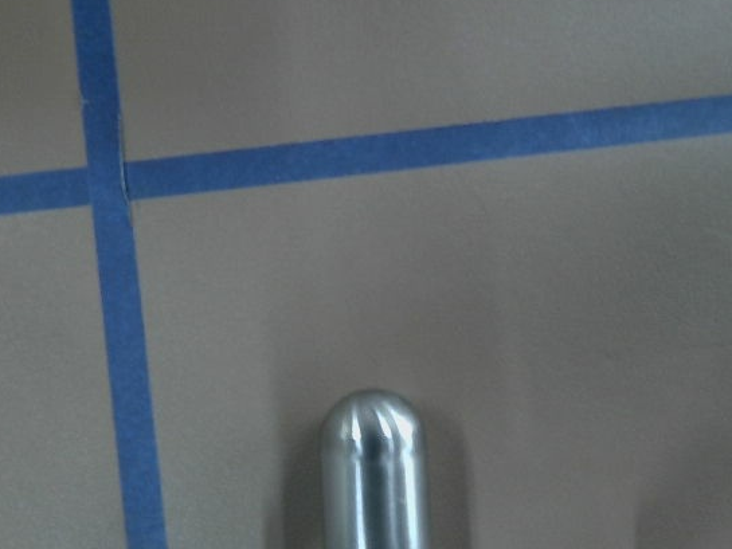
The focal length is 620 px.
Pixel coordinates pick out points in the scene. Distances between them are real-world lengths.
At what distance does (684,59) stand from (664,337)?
7.1 centimetres

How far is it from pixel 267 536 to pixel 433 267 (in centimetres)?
7.9

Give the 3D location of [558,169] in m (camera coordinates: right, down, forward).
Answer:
(0.048, -0.026, 0.157)

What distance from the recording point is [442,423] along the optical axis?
0.512ft

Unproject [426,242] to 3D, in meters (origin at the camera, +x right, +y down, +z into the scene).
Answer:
(0.015, -0.008, 0.157)

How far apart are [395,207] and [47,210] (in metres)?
0.087

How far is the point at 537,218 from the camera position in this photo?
0.156 m

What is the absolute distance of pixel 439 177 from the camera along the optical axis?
0.515ft

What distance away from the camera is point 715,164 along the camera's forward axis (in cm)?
15.6

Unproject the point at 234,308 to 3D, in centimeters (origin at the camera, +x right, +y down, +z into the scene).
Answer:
(-3.3, 0.8, 15.7)

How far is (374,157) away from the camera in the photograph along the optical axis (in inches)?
6.19

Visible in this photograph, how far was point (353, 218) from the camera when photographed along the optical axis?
0.157 m

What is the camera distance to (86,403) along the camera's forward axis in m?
0.157

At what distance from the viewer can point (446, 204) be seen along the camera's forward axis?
0.157 m

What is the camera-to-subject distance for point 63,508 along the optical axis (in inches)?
6.18

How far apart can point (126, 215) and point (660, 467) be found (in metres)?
0.148

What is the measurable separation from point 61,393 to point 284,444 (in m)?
0.057

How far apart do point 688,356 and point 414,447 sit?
7.4cm
